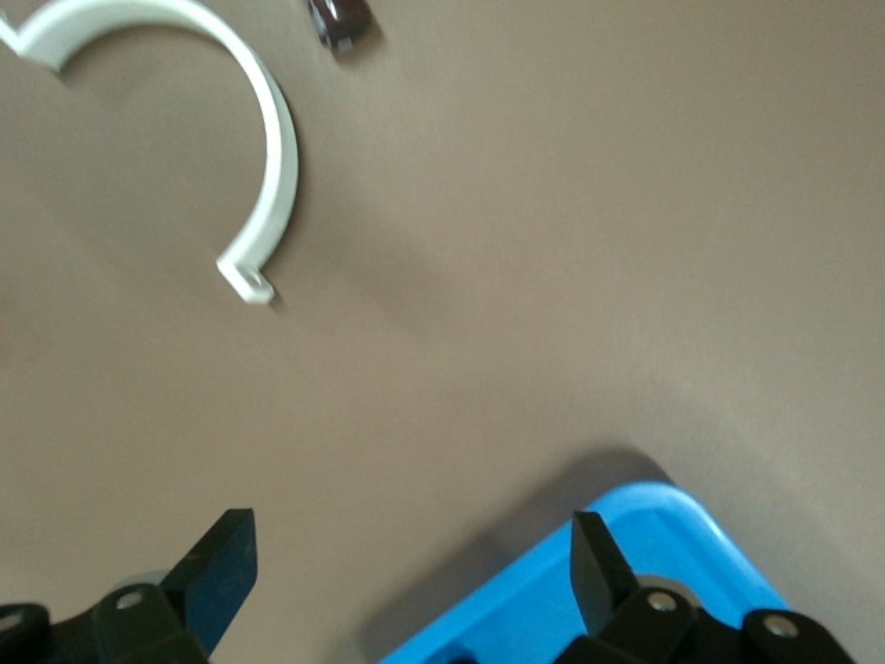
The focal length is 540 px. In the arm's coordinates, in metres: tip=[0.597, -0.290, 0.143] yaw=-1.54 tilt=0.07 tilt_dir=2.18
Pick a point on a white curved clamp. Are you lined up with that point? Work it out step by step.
White curved clamp: pixel (62, 26)
Where the gripper would land: (445, 412)
Error right in the picture ≈ -0.196 m
Error up in the picture ≈ 0.212 m
Picture right, in the arm's axes = (cos(yaw), sin(yaw)) = (cos(-1.54), sin(-1.54)) = (0.031, -1.000)
Picture up, in the arm's axes = (-sin(yaw), cos(yaw)) = (1.000, 0.031)
Move = error right × picture right + error up × picture up = -0.196 × (0.031, -1.000) + 0.212 × (1.000, 0.031) = (0.206, 0.203) m
New position = tip + move = (0.597, -0.290) + (0.206, 0.203) = (0.803, -0.087) m
Distance to move = √(0.206² + 0.203²) = 0.289 m
Lined up (within 0.02 m)? 0.289 ≥ 0.02, so no
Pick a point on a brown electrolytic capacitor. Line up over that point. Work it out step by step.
Brown electrolytic capacitor: pixel (342, 21)
Where the gripper would land: (445, 412)
Error right in the picture ≈ -0.045 m
Error up in the picture ≈ 0.203 m
Picture right, in the arm's axes = (cos(yaw), sin(yaw)) = (cos(-1.54), sin(-1.54)) = (0.031, -1.000)
Picture up, in the arm's axes = (-sin(yaw), cos(yaw)) = (1.000, 0.031)
Move = error right × picture right + error up × picture up = -0.045 × (0.031, -1.000) + 0.203 × (1.000, 0.031) = (0.202, 0.051) m
New position = tip + move = (0.597, -0.290) + (0.202, 0.051) = (0.799, -0.239) m
Distance to move = √(0.202² + 0.051²) = 0.208 m
Lined up before the move (within 0.02 m)? 0.208 ≥ 0.02, so no
